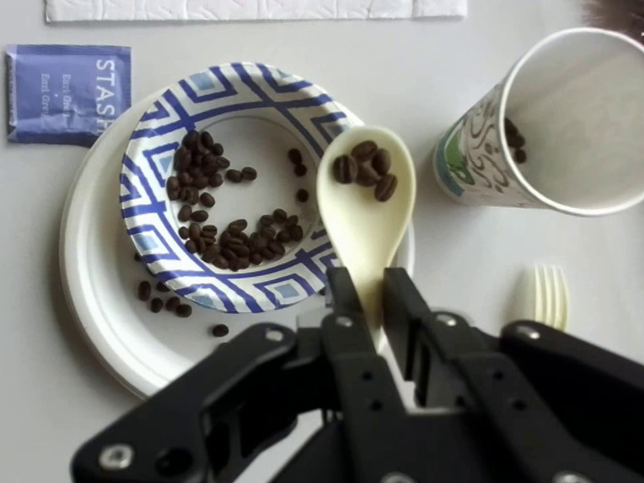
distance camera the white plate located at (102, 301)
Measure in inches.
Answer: 12.3 in
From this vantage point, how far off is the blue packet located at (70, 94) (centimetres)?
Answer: 31.4 cm
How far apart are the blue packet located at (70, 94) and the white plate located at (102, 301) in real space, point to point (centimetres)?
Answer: 13.4 cm
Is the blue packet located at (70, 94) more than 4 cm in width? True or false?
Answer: true
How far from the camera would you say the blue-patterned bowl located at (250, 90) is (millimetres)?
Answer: 303 mm
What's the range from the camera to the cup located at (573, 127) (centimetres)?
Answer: 29.5 cm
